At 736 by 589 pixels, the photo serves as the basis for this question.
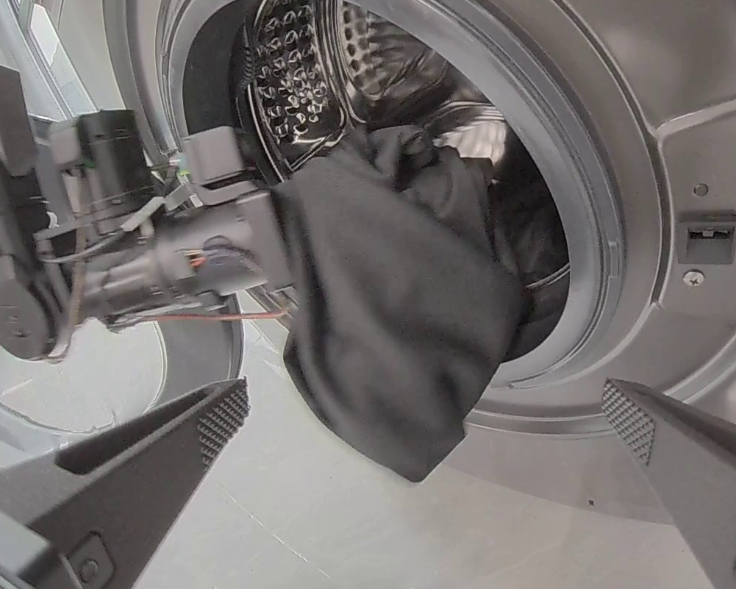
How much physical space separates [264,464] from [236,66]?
0.69 metres

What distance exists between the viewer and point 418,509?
21.57 inches

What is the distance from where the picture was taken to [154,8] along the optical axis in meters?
0.18

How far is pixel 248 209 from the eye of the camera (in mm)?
189

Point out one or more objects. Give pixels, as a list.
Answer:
- round door (2, 335)

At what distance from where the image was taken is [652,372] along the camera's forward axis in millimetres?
177

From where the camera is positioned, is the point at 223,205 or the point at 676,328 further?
the point at 223,205

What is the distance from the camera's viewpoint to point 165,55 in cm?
19.8

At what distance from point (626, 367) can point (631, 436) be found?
0.414 feet

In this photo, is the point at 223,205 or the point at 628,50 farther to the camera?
the point at 223,205

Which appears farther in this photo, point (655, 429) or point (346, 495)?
point (346, 495)

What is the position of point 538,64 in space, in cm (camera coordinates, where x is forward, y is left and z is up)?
(9.3, -5.2, 6.8)

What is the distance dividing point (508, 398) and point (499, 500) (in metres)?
0.31

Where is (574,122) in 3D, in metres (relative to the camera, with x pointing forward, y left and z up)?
(0.100, -0.065, 0.052)

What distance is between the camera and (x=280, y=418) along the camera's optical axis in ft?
2.60

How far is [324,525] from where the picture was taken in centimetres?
59.1

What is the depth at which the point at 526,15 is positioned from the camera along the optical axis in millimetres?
87

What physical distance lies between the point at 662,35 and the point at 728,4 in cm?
2.1
